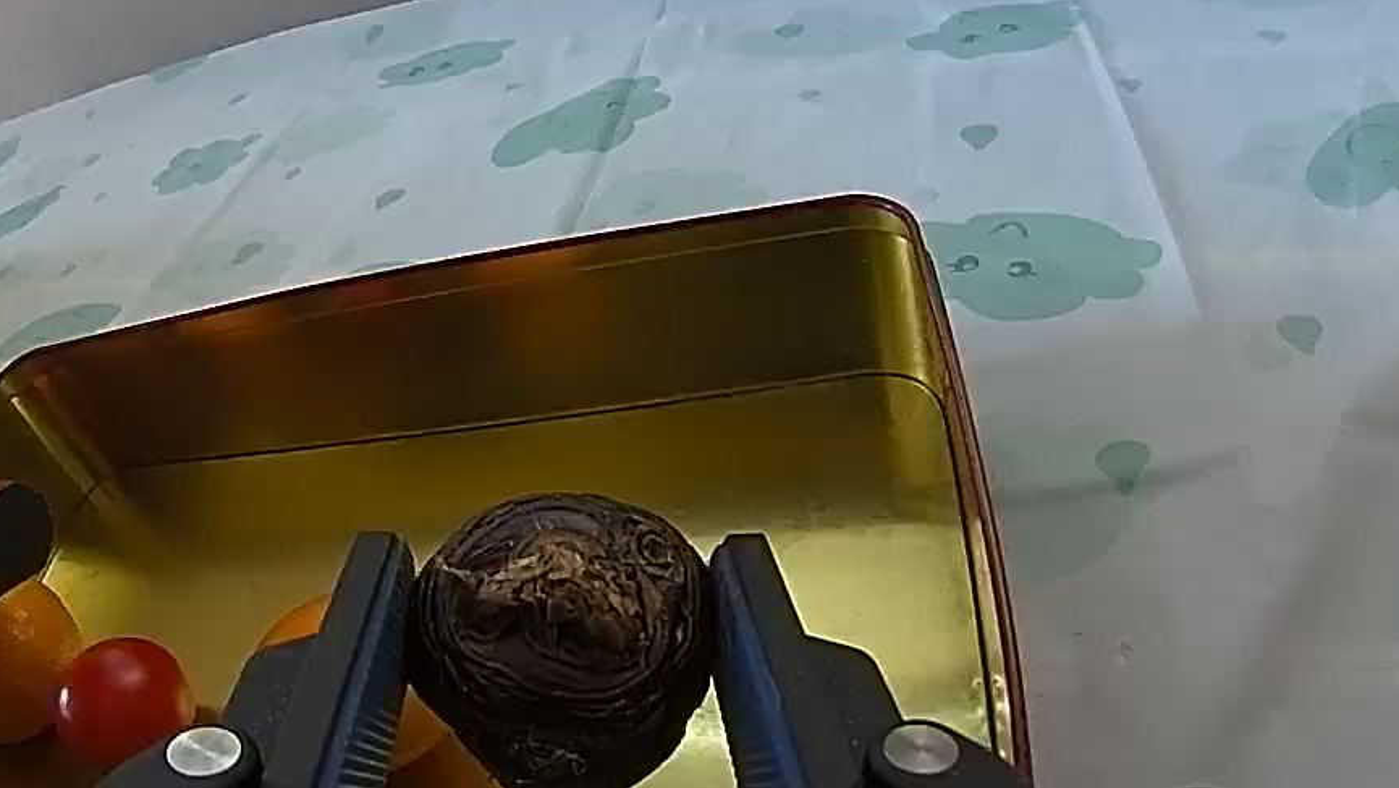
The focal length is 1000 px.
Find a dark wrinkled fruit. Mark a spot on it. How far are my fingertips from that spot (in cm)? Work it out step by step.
Where the fingertips would meet: at (569, 583), depth ≈ 12.9 cm
Dark wrinkled fruit: at (560, 614), depth ≈ 10.5 cm
Ahead = object depth - fingertip depth = 10.5 - 12.9 = -2.4 cm
Right of the fingertips ≈ -0.1 cm
Down from the fingertips ≈ -0.3 cm
Total distance = √(ahead² + right² + down²) = √((-2.4)² + (-0.1)² + (-0.3)²) = 2.4 cm
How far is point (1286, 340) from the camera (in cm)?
17.6
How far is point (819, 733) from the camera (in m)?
0.08
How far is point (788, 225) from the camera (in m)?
0.19
